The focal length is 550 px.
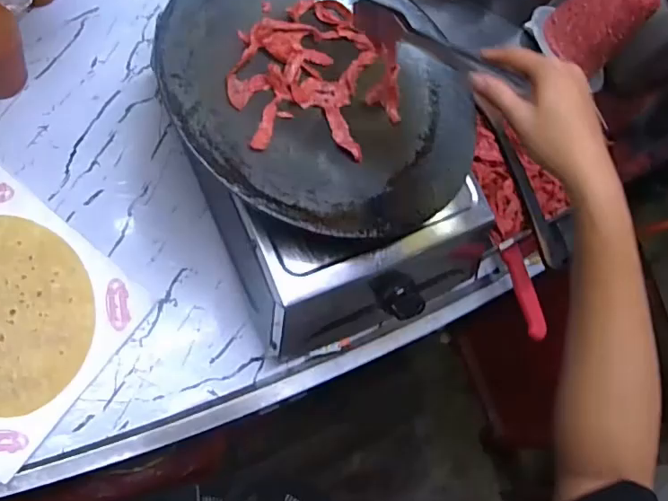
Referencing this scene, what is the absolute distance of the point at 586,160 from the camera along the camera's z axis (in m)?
0.386

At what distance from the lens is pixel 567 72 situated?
1.296 ft

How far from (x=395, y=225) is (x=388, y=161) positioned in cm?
6.4

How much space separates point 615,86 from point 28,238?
844 millimetres

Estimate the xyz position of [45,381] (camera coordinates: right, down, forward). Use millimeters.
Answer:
(-276, 132, 475)

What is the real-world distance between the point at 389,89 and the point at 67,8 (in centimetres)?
42.1

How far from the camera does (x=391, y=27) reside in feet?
1.619

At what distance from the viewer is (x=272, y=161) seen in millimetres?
476

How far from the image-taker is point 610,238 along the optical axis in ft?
1.240

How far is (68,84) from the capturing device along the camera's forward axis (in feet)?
1.881

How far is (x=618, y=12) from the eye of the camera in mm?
568

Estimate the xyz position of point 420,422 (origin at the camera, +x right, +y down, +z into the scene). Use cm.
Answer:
(30.2, 56.0, 175.9)

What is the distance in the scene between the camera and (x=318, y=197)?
0.479m

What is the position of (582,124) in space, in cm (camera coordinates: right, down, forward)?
(19.7, -9.3, 39.1)

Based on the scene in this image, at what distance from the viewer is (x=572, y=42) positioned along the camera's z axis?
641 mm
